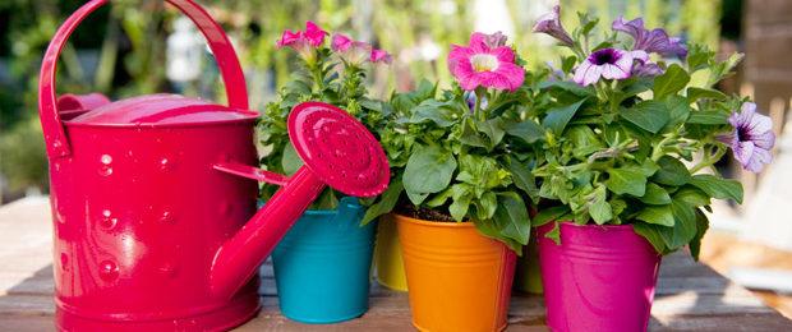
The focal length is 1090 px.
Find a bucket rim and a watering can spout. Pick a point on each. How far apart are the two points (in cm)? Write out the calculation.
Bucket rim: pixel (433, 222), depth ≈ 90.5 cm
Watering can spout: pixel (322, 166), depth ≈ 86.3 cm
Offset across the image ≈ 10.1 cm
Depth offset = 90.5 − 86.3 = 4.2 cm
Distance = √(offset across the image² + depth offset²) = √(10.1² + 4.2²) = 10.9 cm
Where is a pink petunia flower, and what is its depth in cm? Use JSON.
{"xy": [484, 65], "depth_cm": 87.7}
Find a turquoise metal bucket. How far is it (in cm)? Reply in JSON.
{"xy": [325, 266], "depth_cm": 95.5}
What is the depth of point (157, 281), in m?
0.92
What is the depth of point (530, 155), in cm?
95.6
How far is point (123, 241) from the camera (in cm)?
91.2
